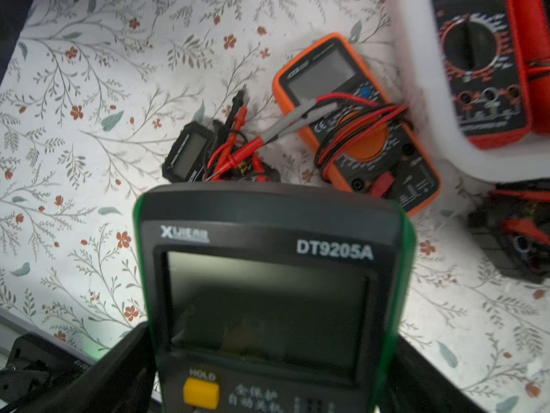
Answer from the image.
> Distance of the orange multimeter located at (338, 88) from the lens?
Approx. 21.5 cm.
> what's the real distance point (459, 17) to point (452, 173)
Approx. 13.2 cm.
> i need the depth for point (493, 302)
Approx. 23.0 cm.
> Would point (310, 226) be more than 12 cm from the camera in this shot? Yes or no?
No.
